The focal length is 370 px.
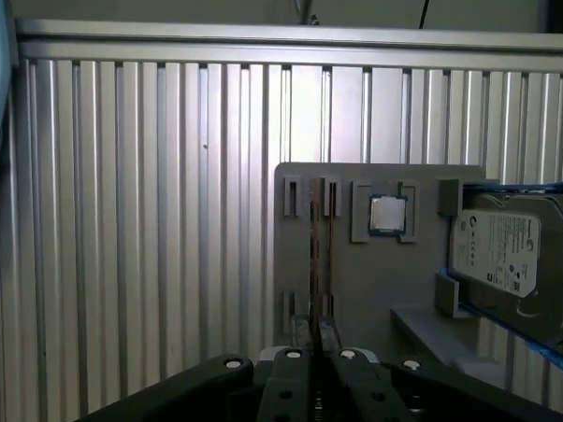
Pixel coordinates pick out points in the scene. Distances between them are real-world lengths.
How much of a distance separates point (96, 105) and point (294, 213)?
21.4 centimetres

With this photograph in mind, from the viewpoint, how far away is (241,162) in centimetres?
35.7

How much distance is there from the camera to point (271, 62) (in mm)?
352

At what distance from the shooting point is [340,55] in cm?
35.2

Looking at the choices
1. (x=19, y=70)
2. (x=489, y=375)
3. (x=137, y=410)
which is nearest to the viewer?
(x=137, y=410)

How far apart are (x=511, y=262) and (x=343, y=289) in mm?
147

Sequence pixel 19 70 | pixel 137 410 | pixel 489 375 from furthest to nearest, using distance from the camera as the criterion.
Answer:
1. pixel 19 70
2. pixel 489 375
3. pixel 137 410

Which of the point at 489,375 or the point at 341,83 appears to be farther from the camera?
the point at 341,83

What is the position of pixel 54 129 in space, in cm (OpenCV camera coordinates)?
(-21.6, -7.8, 35.1)

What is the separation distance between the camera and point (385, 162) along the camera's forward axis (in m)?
0.358

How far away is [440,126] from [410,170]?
0.055 m

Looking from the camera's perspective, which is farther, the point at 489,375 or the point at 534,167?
the point at 534,167

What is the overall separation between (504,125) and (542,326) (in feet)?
0.689

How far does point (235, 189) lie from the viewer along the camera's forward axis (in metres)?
0.358

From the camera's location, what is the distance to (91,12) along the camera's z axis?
0.526 meters

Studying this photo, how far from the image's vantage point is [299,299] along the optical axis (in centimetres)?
35.5

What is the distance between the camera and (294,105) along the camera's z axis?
35.5 centimetres

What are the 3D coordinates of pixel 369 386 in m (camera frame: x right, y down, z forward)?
(0.022, 0.043, 0.089)

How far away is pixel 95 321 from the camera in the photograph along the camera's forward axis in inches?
14.26

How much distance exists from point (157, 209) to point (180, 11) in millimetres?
355

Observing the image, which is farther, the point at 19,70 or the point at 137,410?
the point at 19,70

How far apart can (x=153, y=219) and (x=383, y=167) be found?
0.227m

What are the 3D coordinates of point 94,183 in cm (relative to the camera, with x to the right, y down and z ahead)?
(-17.9, -2.6, 35.5)
